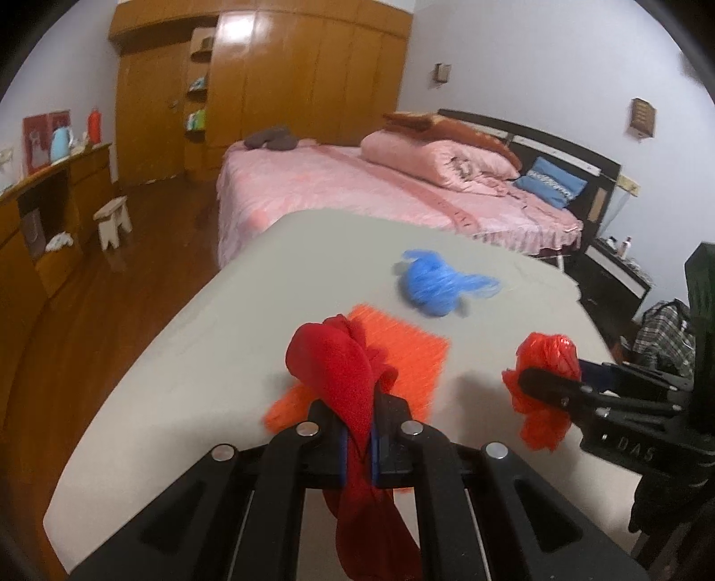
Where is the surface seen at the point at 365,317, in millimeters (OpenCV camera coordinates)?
(7, 11, 239)

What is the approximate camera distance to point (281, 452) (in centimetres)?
6.8

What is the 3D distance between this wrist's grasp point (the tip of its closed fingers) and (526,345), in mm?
114

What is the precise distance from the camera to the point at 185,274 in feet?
3.834

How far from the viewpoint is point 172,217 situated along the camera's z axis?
65.46 inches

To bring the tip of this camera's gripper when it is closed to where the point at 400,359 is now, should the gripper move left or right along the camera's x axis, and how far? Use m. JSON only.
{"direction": "right", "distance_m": 0.033}

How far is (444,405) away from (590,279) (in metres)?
1.624

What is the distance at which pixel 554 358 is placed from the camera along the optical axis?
134 millimetres

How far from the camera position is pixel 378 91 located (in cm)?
260.2

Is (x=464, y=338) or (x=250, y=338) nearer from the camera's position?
(x=250, y=338)

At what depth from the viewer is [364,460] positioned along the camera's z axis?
7.9 centimetres

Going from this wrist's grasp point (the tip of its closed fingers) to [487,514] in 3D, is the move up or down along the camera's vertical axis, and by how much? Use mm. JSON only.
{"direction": "down", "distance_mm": 22}

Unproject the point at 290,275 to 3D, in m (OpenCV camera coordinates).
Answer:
(-0.076, -0.032, 0.302)

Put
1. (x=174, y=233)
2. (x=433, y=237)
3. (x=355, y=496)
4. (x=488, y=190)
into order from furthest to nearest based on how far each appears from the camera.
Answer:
(x=174, y=233), (x=488, y=190), (x=433, y=237), (x=355, y=496)

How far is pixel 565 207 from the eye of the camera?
134.8 centimetres

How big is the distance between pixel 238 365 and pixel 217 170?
308.4 centimetres

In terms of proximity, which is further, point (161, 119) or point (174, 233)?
point (161, 119)

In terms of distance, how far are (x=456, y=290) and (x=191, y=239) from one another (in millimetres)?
1668

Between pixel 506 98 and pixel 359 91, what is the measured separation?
5.696 ft

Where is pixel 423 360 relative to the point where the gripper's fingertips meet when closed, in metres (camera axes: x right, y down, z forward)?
(0.053, 0.010, 0.082)

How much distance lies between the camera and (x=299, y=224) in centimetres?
41.6

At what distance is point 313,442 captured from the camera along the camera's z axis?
2.98 inches

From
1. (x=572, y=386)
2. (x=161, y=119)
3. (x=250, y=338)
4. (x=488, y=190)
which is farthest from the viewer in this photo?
(x=161, y=119)

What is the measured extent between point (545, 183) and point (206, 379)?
199.9cm

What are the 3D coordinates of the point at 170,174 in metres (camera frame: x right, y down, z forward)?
(-2.296, -1.590, 2.487)

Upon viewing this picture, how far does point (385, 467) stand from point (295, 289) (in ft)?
0.777

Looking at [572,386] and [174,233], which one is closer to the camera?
[572,386]
